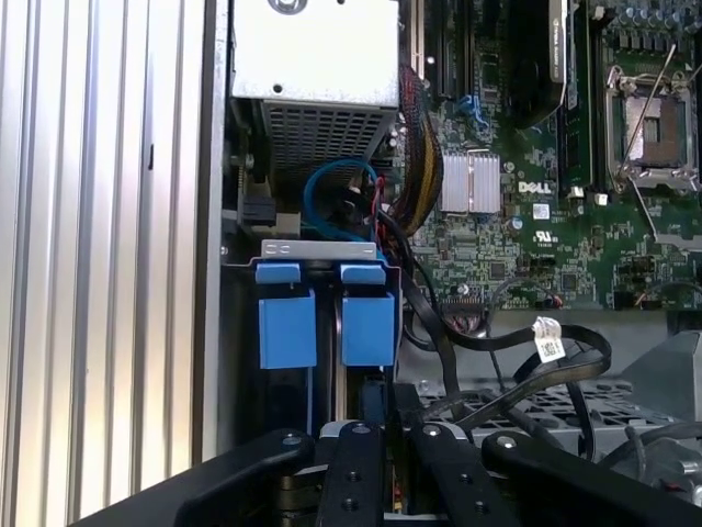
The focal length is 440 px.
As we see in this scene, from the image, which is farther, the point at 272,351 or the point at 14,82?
the point at 14,82

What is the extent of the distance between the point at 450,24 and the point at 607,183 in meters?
0.169

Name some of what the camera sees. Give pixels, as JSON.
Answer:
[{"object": "wire", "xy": [448, 357]}]

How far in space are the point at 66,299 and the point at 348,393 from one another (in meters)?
0.236

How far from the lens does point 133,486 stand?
0.298 meters

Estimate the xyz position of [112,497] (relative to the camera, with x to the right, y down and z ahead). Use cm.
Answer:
(-16.5, 15.8, 29.6)

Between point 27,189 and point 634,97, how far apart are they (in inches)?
17.91

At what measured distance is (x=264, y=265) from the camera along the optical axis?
160mm

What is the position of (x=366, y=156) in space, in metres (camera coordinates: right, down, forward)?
(0.008, -0.057, 0.221)

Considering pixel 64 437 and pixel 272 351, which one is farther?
pixel 64 437

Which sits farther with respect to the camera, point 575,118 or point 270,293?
point 575,118

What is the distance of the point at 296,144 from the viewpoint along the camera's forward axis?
20.4 centimetres

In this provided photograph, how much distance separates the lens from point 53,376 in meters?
0.295

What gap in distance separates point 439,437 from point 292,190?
176 millimetres

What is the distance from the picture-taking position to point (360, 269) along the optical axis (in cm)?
16.4

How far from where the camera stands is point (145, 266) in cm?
30.7

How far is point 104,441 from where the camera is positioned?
0.297 m

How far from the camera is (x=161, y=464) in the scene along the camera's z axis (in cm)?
30.1
